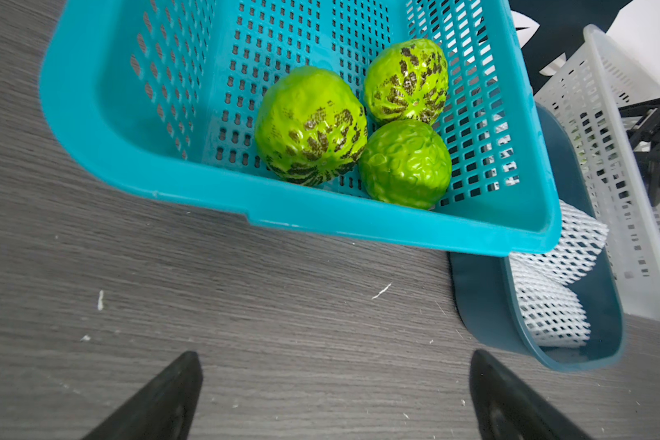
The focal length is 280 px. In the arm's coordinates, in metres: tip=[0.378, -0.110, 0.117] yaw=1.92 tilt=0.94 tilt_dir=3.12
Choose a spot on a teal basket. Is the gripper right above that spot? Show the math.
Teal basket: pixel (167, 55)
Going straight down, the gripper lands at: (262, 350)
Offset right in the picture ≈ -0.075 m
Offset up in the picture ≈ 0.130 m
Picture right, in the arm's axes = (cos(yaw), sin(yaw)) = (cos(1.92), sin(1.92)) = (-0.342, 0.940)
Picture up, in the arm's axes = (-sin(yaw), cos(yaw)) = (-0.940, -0.342)
Move = offset right × picture right + offset up × picture up = -0.075 × (-0.342, 0.940) + 0.130 × (-0.940, -0.342) = (-0.097, -0.115) m
Target = tip + move = (0.378, -0.110) + (-0.097, -0.115) = (0.281, -0.225) m
Length of the move = √((-0.097)² + (-0.115)²) = 0.150 m
Lined up (within 0.02 m)? 0.150 ≥ 0.02, so no
